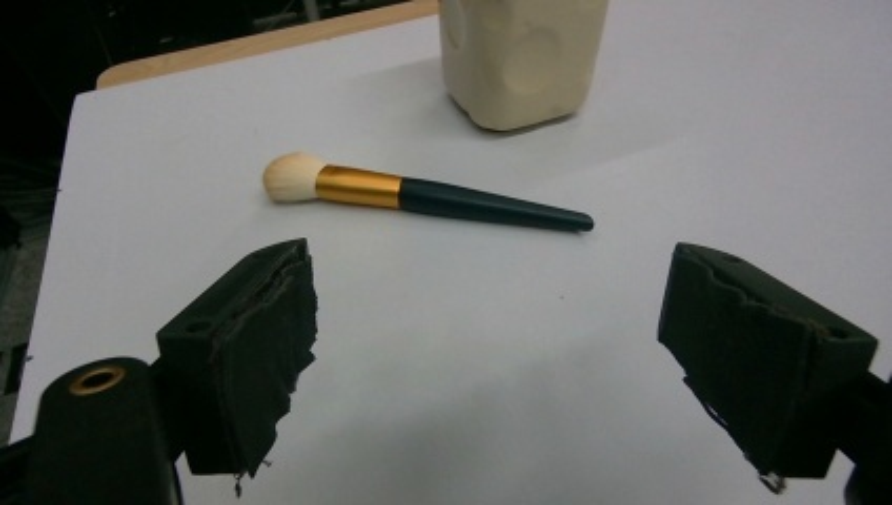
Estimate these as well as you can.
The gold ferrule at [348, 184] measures 2.0 cm across.
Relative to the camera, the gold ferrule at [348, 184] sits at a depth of 24.3 cm.
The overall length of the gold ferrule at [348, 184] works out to 4.5 cm.
